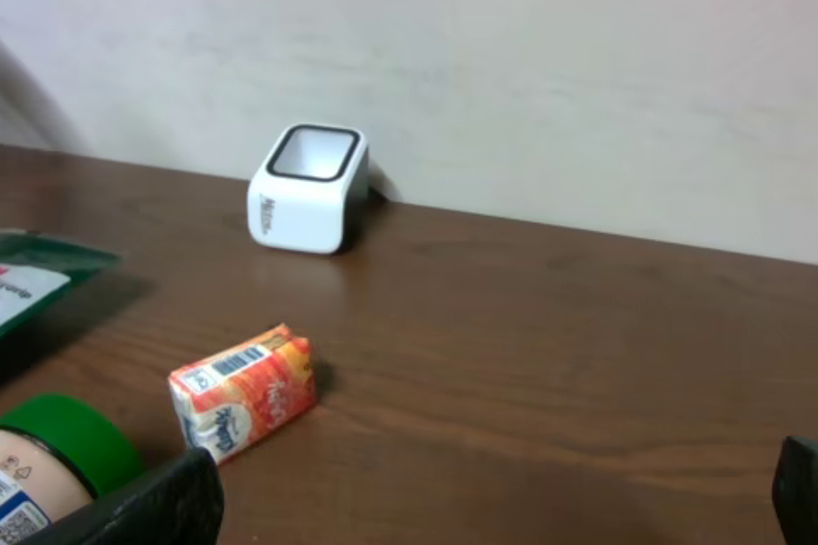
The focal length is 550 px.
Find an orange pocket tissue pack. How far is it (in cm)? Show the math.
Position in the image: (241, 393)
Edges: (229, 349), (266, 434)
Apparent span = √((266 − 229)² + (434 − 349)²) = 93 px
Real span ≈ 5.2 cm
Depth = focal length × real span ÷ apparent span = 550 × 5.2 ÷ 93 = 30.8 cm
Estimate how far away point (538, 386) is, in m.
0.374
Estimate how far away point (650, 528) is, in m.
0.285
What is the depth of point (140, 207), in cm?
55.4
